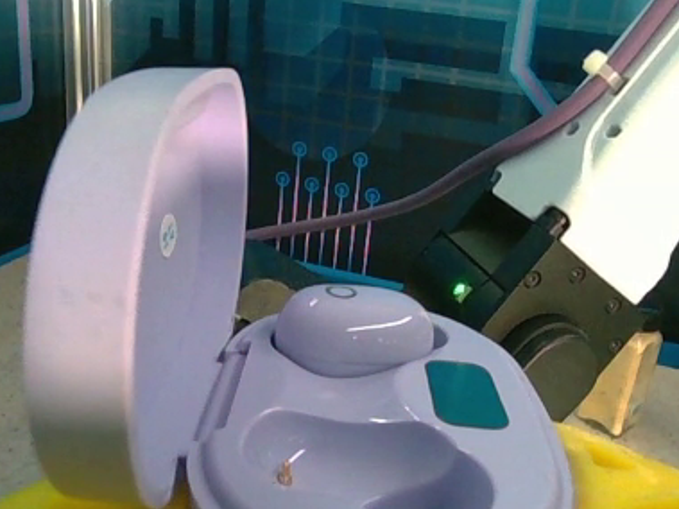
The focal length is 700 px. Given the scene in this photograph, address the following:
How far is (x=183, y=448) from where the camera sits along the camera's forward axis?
0.070m

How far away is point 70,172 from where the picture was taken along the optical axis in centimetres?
5.2

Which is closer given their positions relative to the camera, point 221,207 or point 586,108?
point 221,207

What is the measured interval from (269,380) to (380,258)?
729mm

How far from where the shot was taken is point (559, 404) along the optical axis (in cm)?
24.0

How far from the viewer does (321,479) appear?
0.074 m

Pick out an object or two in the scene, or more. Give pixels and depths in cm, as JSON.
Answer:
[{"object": "lilac charging case", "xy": [335, 448], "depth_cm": 7.4}]

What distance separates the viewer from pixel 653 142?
23.4cm

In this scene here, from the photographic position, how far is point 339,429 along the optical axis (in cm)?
7.4

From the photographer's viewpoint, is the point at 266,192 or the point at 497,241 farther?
the point at 266,192

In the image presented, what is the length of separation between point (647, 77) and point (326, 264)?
0.612m

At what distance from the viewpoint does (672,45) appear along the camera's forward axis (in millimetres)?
238

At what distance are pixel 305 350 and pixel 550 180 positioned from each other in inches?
7.38

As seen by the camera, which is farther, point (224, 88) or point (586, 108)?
point (586, 108)

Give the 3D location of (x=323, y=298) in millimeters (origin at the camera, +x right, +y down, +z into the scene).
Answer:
(-2, 5, 89)

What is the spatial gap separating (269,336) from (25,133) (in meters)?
0.793

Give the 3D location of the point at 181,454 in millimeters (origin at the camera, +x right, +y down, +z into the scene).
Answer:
(-15, 19, 69)

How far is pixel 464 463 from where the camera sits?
0.226 ft
